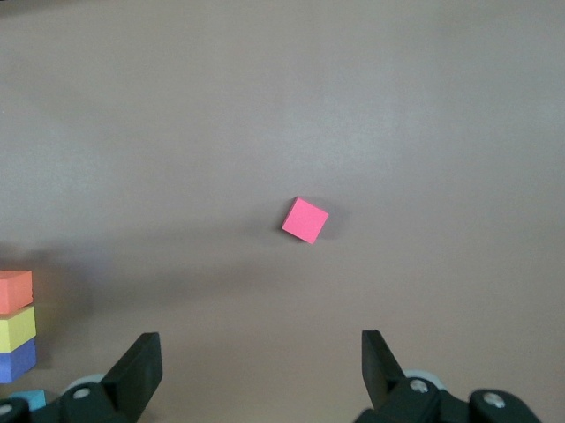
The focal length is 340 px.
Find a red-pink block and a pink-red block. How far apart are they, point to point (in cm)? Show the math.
Red-pink block: pixel (305, 220), depth ≈ 58.3 cm
Pink-red block: pixel (16, 294), depth ≈ 61.0 cm
Offset across the image ≈ 53.6 cm
Depth offset = 61.0 - 58.3 = 2.7 cm
Distance = √(offset across the image² + depth offset²) = √(53.6² + 2.7²) = 53.7 cm
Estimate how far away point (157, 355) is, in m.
0.147
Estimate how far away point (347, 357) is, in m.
0.670
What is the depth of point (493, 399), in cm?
9.4
